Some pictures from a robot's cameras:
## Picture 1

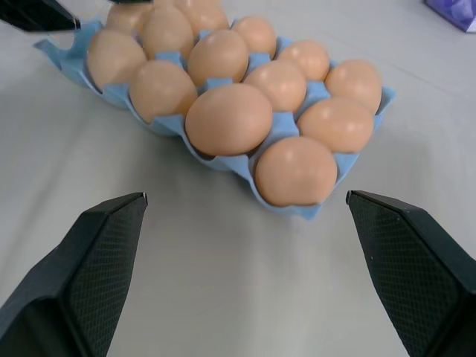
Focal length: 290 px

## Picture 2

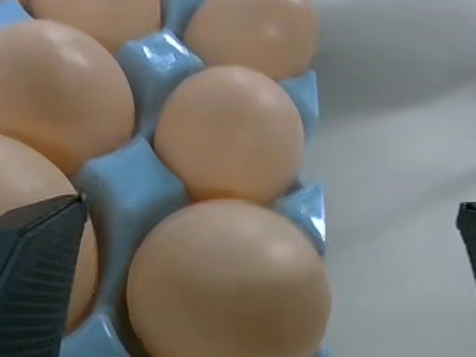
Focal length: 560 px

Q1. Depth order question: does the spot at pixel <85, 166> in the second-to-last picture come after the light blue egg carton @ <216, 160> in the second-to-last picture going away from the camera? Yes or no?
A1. yes

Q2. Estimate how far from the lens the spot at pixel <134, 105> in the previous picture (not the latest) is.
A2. It's 0.176 metres away.

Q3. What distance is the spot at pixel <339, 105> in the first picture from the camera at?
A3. The depth is 0.174 metres.

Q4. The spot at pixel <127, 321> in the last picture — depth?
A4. 0.121 metres or so.

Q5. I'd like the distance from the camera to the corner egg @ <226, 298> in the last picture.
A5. Approximately 0.107 metres.

